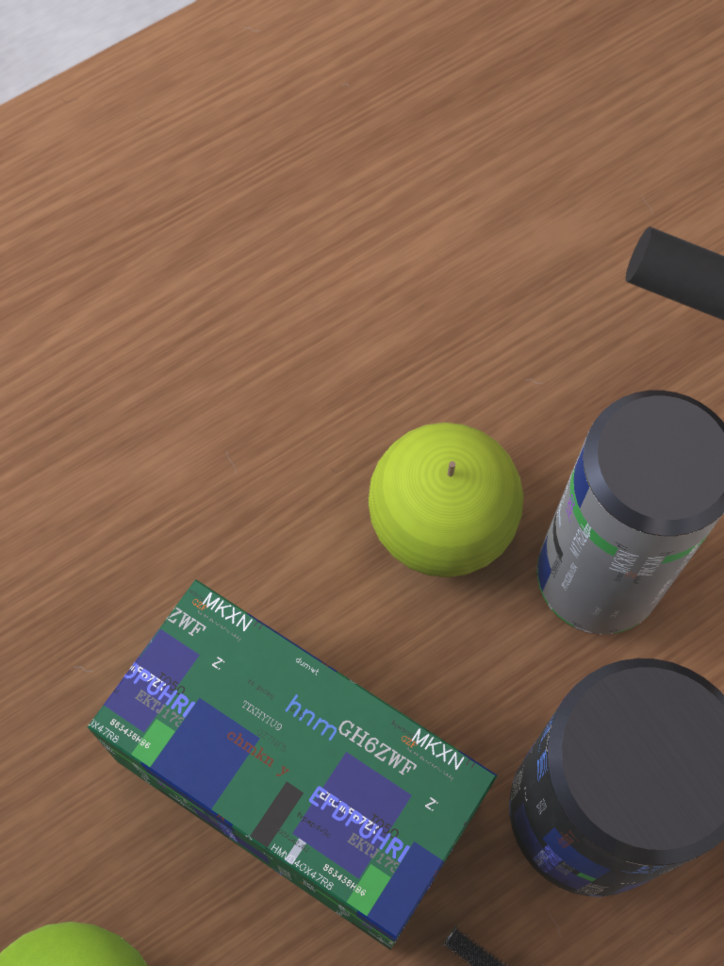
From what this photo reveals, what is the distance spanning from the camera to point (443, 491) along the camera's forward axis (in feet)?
1.798

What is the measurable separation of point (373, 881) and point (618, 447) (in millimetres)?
170

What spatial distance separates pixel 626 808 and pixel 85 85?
440mm

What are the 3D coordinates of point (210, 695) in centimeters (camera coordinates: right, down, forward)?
(-5.4, 7.6, 50.4)

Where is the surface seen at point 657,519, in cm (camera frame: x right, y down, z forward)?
(9.7, 1.2, 46.4)

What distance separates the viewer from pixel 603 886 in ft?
1.666

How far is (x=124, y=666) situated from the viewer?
0.581 metres

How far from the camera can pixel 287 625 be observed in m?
0.587

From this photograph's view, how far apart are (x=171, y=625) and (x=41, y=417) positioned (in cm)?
15.2

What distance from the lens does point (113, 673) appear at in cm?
58.0

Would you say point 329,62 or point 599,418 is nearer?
point 599,418

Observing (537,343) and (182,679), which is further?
(537,343)

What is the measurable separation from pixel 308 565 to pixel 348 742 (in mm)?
115

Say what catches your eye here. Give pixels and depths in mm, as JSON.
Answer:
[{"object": "box", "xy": [292, 761], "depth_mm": 496}]

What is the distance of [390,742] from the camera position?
1.636 feet

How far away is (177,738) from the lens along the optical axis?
498mm

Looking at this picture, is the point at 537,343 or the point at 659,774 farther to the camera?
the point at 537,343

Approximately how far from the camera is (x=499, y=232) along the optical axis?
2.155ft
